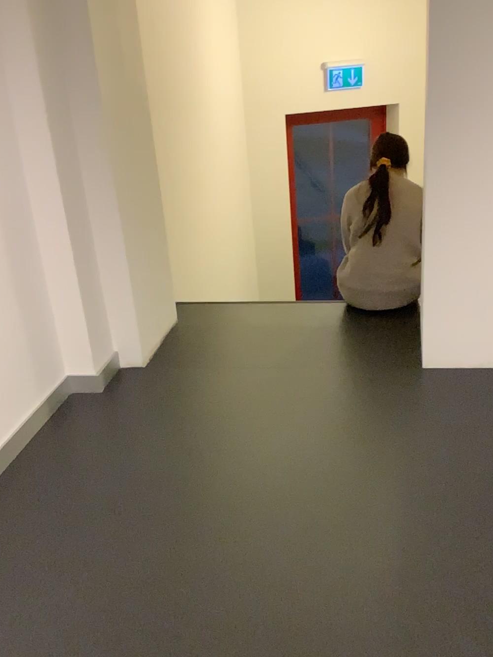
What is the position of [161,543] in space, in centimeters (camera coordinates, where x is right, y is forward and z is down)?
(-25, 228, 63)

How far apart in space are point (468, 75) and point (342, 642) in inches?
79.2

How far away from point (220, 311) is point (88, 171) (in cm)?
119

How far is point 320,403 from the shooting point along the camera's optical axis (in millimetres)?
3029

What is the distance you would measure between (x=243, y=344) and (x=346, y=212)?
87 centimetres

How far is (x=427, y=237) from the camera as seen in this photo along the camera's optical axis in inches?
121

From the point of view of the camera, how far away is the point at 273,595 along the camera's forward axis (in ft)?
6.62

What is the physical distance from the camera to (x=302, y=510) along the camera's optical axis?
238 centimetres

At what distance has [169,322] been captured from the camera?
3.91 m

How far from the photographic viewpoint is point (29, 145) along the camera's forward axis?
294 cm

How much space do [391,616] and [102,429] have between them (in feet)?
4.69

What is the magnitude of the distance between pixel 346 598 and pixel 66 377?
5.56 ft

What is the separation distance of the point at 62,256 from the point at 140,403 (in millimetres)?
646

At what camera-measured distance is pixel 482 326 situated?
124 inches

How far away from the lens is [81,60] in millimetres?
3114

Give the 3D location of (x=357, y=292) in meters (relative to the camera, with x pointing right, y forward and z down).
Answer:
(0.56, 3.92, -0.18)

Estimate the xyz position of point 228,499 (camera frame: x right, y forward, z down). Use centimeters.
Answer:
(-6, 247, 54)

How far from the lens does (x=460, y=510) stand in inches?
90.6
